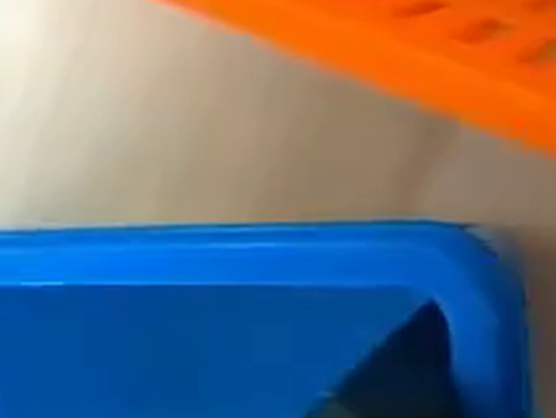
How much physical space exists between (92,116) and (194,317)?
0.166ft

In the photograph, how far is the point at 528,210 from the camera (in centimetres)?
13.6

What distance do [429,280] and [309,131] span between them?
0.255 ft

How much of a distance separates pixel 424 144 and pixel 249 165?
37 millimetres

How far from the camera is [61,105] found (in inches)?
7.79

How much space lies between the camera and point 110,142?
18.7cm

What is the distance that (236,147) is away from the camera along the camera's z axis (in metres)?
0.166

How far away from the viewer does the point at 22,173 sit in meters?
0.212

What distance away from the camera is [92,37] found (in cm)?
18.9

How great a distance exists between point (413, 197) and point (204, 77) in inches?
1.93

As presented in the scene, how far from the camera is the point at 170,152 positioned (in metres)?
0.177

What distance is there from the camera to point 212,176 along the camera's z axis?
0.561 feet

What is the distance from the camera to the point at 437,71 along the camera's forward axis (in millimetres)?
76

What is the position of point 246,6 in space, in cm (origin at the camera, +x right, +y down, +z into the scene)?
(-0.3, -2.0, 8.4)

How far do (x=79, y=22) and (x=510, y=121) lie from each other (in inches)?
5.41

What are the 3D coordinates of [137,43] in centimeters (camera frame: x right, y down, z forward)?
(-2.7, -3.4, 18.0)

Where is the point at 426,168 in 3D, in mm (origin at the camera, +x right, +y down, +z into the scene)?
(26, -7, 145)
